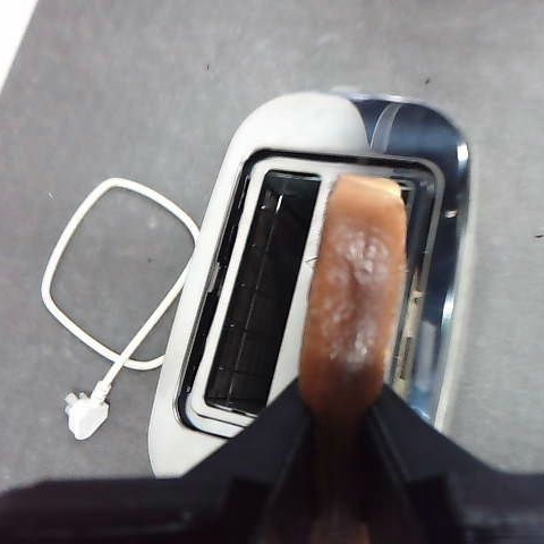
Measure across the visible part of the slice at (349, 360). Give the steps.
Real size ≈ 1.7 cm
Opposite edges: (299, 354), (387, 366)
Size in the image = √((387 − 299)² + (366 − 354)²) = 89 px
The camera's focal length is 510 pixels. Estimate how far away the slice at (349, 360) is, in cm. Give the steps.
Depth = focal length × real size ÷ size in the image = 510 × 1.7 ÷ 89 = 9.7 cm
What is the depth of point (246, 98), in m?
0.554
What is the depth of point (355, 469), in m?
0.105
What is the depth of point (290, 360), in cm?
27.3
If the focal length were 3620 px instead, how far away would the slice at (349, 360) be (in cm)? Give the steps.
Depth = focal length × real size ÷ size in the image = 3620 × 1.7 ÷ 89 = 69.1 cm
